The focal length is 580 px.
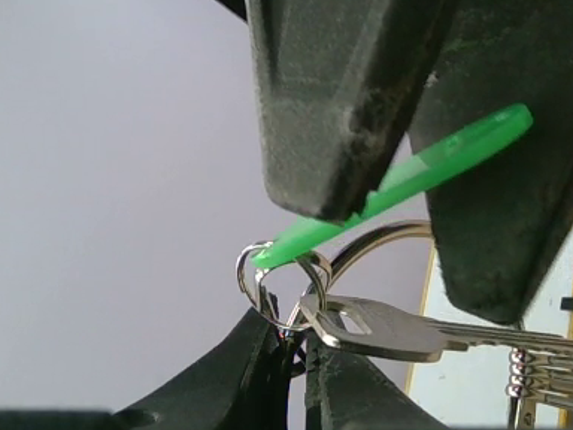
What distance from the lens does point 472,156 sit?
0.275ft

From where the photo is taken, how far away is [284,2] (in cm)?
7.2

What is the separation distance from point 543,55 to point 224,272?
0.683m

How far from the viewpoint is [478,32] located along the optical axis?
0.098 metres

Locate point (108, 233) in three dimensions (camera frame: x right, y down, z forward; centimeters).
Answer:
(-22.9, 2.4, 76.8)

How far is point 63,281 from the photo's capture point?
0.746 m

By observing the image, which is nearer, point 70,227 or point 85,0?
point 70,227

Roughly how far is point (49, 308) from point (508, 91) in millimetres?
736

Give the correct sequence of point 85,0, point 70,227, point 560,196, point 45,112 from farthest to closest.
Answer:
1. point 85,0
2. point 45,112
3. point 70,227
4. point 560,196

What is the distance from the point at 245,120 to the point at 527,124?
2.531 feet

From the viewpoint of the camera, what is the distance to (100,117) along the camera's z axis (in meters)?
0.825

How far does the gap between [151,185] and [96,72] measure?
7.83 inches

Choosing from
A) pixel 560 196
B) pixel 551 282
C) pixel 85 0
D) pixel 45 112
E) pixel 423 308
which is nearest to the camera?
pixel 560 196

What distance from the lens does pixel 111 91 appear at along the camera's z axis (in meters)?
0.841

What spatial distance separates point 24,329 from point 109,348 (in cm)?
10.7

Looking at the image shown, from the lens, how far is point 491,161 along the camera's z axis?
0.282ft

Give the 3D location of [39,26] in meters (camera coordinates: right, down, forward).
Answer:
(-0.362, -0.278, 0.875)

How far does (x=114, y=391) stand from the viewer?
2.300 feet

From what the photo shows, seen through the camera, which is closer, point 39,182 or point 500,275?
point 500,275

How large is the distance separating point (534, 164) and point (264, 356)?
57mm

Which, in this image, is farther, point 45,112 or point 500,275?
point 45,112

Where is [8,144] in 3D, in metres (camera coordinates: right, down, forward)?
(-0.375, -0.096, 0.808)

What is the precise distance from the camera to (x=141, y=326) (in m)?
0.728
